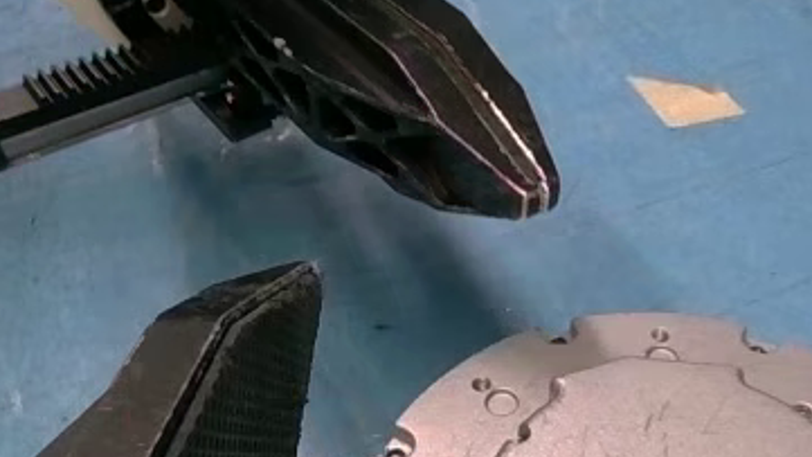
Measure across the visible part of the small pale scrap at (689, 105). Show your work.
Real span ≈ 3.0 cm
Edges: (644, 101), (743, 110)
Span in pixels = sqrt((743 - 644)^2 + (110 - 101)^2) = 99 px
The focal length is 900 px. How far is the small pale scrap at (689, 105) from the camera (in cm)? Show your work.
Distance from the camera = focal length * real span / span in pixels = 900 * 3.0 / 99 = 27.3 cm
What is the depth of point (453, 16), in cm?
14.7
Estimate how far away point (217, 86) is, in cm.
17.2
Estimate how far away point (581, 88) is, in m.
0.279
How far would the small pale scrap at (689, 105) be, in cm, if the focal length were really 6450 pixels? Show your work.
Distance from the camera = focal length * real span / span in pixels = 6450 * 3.0 / 99 = 195.5 cm
